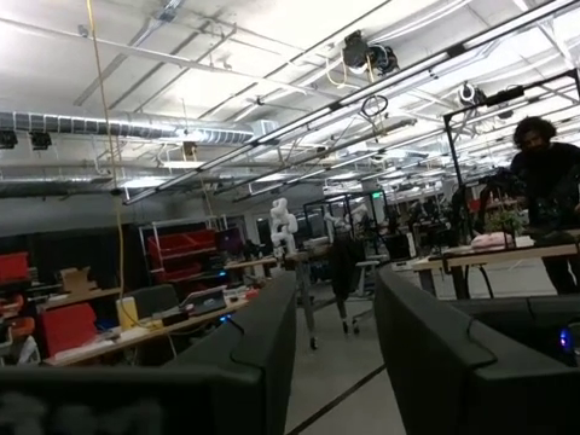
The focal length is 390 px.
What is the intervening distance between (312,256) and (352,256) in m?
0.452

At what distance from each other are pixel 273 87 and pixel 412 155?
200.5cm

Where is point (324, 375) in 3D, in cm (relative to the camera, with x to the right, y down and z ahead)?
(27.0, 123.1, 303.5)

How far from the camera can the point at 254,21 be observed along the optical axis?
3.192 m

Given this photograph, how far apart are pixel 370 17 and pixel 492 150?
6.860 ft

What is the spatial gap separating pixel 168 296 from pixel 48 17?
6.879ft

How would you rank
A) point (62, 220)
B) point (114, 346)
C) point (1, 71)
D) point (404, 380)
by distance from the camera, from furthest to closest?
point (62, 220), point (1, 71), point (114, 346), point (404, 380)

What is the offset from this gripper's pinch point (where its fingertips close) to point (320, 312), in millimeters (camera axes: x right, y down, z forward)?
(380, 1181, 4833)

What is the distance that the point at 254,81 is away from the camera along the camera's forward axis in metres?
4.011

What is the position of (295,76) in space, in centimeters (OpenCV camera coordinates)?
(5.9, -148.0, 411.4)

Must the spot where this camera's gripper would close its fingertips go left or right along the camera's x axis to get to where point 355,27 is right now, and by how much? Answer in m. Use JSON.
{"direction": "right", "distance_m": 0.583}

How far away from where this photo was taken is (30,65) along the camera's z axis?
9.943 ft

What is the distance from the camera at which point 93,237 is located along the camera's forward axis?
466.9cm

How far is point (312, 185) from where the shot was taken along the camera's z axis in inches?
205.84

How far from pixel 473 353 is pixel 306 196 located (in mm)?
5158

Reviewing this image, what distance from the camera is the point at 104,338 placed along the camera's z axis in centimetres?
227.9

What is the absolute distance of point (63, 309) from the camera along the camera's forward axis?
2236 millimetres

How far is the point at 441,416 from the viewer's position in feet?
0.219

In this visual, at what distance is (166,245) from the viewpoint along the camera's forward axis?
497.7 cm

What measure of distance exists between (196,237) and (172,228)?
324 mm

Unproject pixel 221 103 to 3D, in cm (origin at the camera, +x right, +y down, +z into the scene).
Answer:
(-76.0, -127.5, 438.1)

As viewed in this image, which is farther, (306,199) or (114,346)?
(306,199)

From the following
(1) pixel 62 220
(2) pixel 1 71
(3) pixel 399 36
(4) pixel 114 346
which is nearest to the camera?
(4) pixel 114 346

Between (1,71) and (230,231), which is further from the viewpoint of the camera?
(230,231)

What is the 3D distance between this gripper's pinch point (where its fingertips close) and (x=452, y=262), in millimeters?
2267

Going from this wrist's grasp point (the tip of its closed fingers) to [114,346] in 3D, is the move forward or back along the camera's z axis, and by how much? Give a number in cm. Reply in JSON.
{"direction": "forward", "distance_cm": 200.4}

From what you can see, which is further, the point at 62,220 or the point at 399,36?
the point at 62,220
